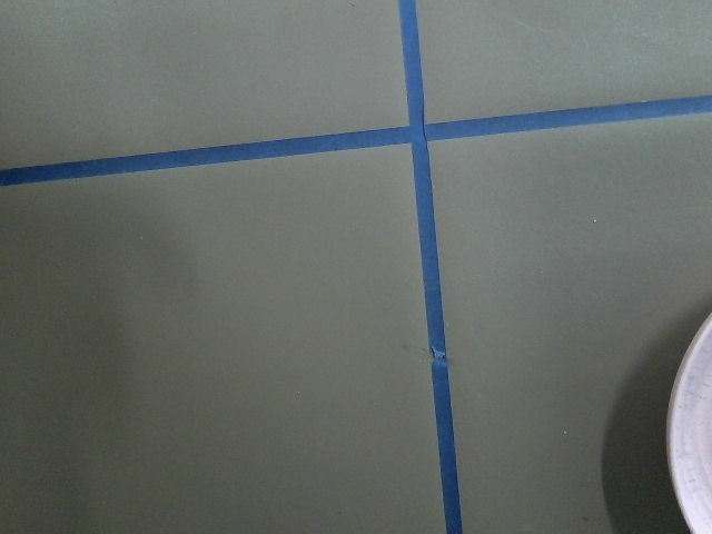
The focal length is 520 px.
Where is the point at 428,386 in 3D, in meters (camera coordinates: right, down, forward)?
(0.044, 0.071, 0.317)

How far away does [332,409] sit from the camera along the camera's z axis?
32.0cm

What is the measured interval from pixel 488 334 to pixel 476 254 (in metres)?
0.05

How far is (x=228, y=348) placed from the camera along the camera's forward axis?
321 mm

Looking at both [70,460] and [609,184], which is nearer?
[609,184]

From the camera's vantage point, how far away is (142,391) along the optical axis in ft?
1.06

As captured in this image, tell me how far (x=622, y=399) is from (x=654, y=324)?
0.163 ft

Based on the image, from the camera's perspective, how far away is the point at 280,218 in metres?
0.32

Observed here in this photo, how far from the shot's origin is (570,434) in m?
0.32

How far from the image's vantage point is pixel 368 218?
313 mm

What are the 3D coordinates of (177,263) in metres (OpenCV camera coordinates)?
(-0.110, -0.004, 0.319)

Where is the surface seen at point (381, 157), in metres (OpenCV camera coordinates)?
(0.015, -0.068, 0.311)

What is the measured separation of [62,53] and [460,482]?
359mm

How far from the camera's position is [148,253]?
1.048ft

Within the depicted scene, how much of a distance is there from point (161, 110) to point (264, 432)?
20.7 cm

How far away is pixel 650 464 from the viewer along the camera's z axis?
0.32m

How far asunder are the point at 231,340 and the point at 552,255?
20.2 centimetres

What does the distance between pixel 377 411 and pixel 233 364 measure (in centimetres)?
9.4

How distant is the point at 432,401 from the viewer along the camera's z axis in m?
0.32
